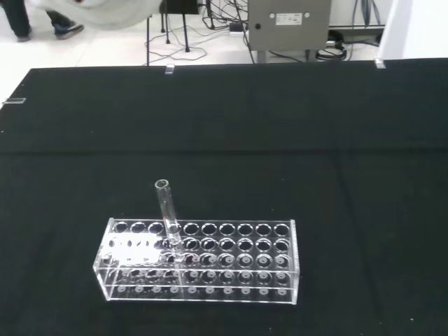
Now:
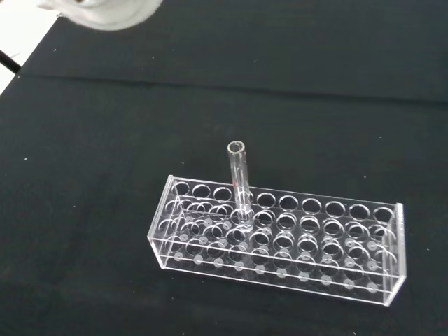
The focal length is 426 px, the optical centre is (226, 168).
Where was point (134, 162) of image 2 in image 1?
[78, 216]
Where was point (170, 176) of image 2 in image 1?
[111, 219]
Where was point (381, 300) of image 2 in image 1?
[290, 299]
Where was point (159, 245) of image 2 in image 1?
[104, 275]
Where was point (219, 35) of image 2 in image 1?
[148, 111]
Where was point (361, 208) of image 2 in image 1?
[265, 227]
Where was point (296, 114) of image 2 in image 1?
[215, 167]
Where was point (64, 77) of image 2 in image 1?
[10, 153]
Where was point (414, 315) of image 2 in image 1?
[316, 308]
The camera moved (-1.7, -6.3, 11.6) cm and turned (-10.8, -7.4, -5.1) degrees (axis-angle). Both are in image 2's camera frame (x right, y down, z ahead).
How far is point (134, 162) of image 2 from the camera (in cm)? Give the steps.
Same point in image 1: (78, 216)
Lens distortion: small
Corrected for the turn = (78, 216) rotated by (10.8, 7.4, 5.1) degrees = (137, 125)
Parallax in y = 125 - 162 = -37 px
Pixels from centre = 125 - 168 = -43 px
Depth = (focal length · move down - pixels from centre · move ahead) / parallax = (426 · (-6.3) - (-43) · 11.6) / (-37) = (-2683.8 - (-498.8)) / (-37) = -2185 / (-37) = 59.1 cm
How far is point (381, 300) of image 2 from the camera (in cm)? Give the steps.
Same point in image 1: (290, 299)
Lens distortion: small
Corrected for the turn = (290, 299) rotated by (10.8, 7.4, 5.1) degrees = (336, 225)
Parallax in y = 225 - 300 = -75 px
Pixels from centre = 225 - 168 = 57 px
Depth = (focal length · move down - pixels from centre · move ahead) / parallax = (426 · (-6.3) - 57 · 11.6) / (-75) = (-2683.8 - 661.2) / (-75) = -3345 / (-75) = 44.6 cm
